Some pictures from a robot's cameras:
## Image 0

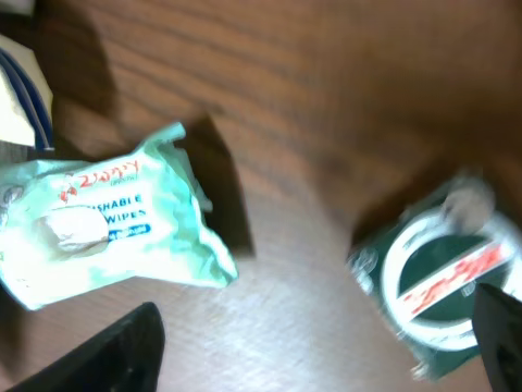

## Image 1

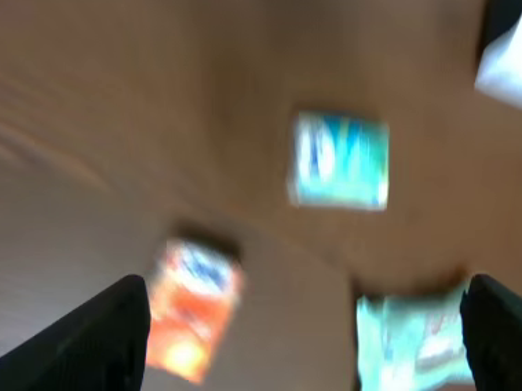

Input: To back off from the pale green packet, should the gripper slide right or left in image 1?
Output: left
